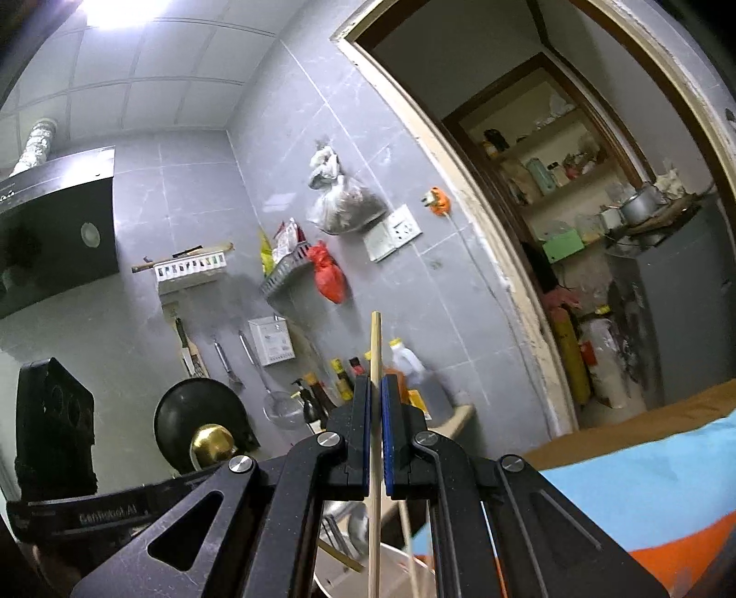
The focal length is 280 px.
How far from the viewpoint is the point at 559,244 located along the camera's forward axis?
1.36 m

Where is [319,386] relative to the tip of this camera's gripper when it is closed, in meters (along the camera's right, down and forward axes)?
(-0.150, 0.188, 0.677)

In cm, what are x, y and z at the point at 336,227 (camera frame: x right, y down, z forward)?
(-8.9, -21.9, 72.9)

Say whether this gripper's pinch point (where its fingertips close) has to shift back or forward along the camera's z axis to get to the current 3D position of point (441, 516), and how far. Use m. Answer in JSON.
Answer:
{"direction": "back", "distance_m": 0.080}

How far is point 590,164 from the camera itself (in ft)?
3.83

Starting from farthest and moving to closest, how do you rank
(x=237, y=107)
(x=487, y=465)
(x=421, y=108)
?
(x=237, y=107) → (x=421, y=108) → (x=487, y=465)

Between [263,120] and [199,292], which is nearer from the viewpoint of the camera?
[199,292]

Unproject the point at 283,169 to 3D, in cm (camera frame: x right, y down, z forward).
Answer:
(-32.4, -53.0, 93.4)

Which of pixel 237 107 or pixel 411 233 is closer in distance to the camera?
pixel 411 233

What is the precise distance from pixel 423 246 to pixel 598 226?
55.51 inches

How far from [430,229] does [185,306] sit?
2.629 ft

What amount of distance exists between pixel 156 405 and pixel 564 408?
3.544ft

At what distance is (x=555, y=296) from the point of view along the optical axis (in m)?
1.35

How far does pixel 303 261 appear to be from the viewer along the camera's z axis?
0.88 meters

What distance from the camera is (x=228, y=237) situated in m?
1.00

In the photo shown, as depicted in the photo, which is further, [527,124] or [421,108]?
[527,124]

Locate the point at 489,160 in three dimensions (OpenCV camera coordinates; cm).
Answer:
(78.7, -99.2, 156.5)

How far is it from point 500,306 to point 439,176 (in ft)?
1.10

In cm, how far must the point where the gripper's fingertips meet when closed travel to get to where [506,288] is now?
55.5

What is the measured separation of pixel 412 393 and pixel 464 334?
0.20 meters

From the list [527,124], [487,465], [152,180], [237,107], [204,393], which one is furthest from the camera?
[527,124]

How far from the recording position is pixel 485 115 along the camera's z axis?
4.954 feet

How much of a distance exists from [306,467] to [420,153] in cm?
70.9

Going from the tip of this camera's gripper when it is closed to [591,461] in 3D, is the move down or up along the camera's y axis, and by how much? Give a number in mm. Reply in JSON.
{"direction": "down", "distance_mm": 164}

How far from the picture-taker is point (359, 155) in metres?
0.72

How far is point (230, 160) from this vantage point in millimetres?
1125

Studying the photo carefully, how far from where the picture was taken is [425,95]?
1.62 meters
